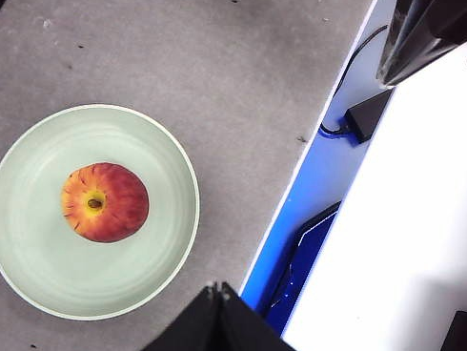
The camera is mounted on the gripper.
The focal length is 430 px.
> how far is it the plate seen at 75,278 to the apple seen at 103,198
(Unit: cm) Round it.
Looks like 9 cm.
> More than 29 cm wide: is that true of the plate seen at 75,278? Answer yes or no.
no
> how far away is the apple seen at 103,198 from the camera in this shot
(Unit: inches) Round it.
14 in or so.
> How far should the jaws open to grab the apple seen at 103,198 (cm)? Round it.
Just about 7 cm.
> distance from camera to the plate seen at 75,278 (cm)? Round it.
That's 41 cm.
